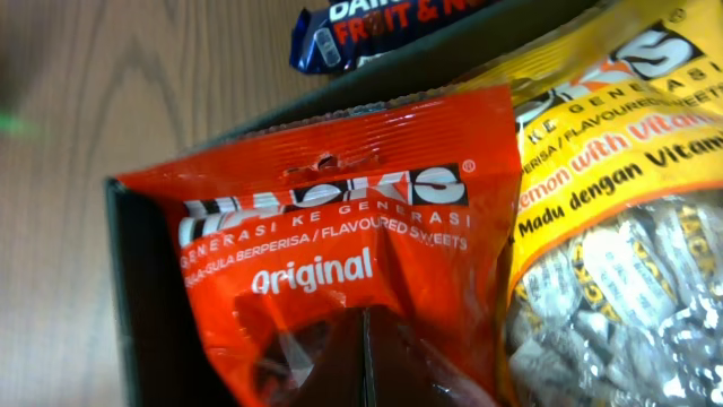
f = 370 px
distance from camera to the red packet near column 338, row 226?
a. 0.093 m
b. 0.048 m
a.
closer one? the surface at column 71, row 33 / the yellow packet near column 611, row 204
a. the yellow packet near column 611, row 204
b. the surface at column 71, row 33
a.
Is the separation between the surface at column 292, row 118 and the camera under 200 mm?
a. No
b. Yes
b.
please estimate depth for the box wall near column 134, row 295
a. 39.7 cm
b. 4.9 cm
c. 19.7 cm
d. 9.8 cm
d.
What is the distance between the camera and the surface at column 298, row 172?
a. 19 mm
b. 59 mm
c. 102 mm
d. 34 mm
c.
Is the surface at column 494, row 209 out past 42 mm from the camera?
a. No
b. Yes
b.
